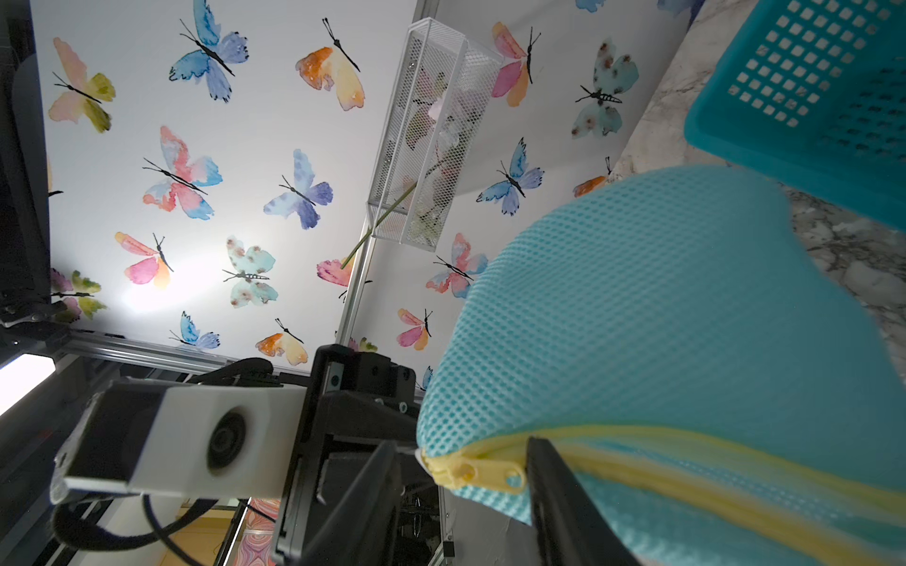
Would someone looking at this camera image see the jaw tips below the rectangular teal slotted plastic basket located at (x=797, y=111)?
Yes.

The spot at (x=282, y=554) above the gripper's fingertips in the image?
No.

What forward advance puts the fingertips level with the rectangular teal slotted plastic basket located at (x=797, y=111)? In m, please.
Approximately 0.276 meters.

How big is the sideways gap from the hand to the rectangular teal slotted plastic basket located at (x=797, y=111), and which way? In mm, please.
323 millimeters right, roughly.

